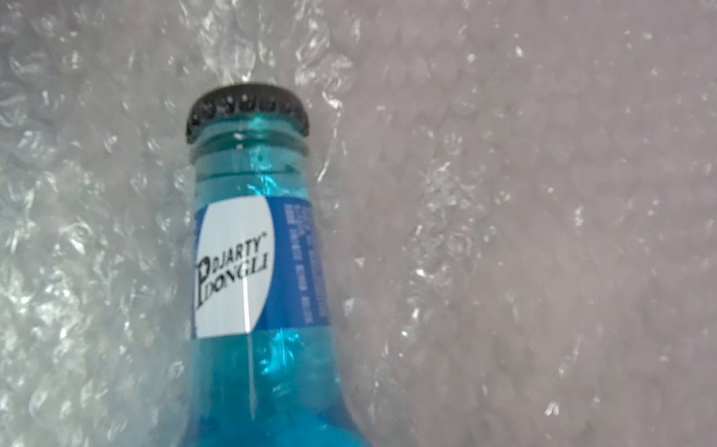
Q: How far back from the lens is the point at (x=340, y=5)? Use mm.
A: Approximately 172 millimeters.
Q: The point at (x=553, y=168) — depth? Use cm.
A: That's 19 centimeters.
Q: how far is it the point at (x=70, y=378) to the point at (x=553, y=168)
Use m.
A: About 0.16 meters apart.
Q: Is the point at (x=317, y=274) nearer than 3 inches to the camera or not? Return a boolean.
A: false
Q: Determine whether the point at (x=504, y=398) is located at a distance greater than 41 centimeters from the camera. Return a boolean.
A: false
